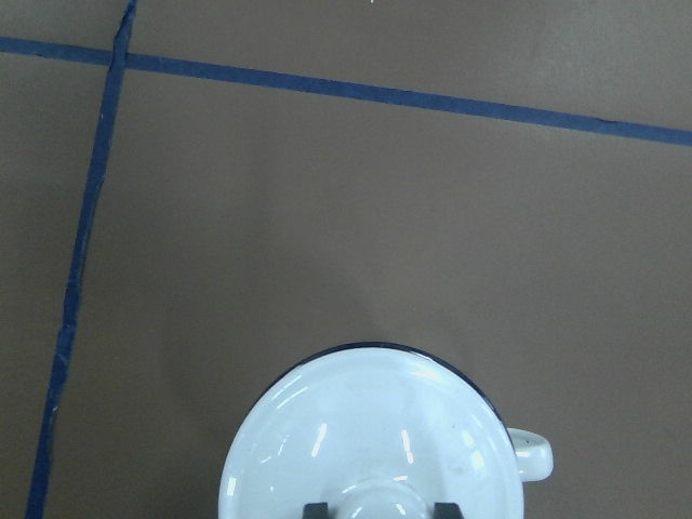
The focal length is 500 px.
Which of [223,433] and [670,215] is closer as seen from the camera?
[223,433]

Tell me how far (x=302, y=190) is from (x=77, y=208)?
13.4 cm

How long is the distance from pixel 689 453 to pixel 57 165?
1.351 ft

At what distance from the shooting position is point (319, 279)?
0.30 metres

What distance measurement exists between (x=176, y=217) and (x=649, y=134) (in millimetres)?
296

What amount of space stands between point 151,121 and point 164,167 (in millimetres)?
30

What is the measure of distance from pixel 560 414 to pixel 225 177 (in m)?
0.24

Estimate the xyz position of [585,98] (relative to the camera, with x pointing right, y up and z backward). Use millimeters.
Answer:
(150, 102, -314)

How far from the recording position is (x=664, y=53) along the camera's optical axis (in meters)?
0.32

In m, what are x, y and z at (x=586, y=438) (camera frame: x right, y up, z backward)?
(0.141, -0.103, -0.293)

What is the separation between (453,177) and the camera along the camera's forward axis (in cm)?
30.6

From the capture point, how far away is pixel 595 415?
0.29 meters

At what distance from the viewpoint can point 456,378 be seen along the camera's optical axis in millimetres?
190

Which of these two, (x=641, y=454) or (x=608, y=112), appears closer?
(x=641, y=454)

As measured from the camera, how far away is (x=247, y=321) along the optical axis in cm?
29.4

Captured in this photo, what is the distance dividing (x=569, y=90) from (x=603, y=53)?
0.03 meters

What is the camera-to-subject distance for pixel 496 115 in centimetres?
31.1

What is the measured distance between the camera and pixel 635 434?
0.29 meters

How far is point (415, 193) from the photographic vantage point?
0.30m

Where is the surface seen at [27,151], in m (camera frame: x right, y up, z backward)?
(-0.191, 0.066, -0.300)
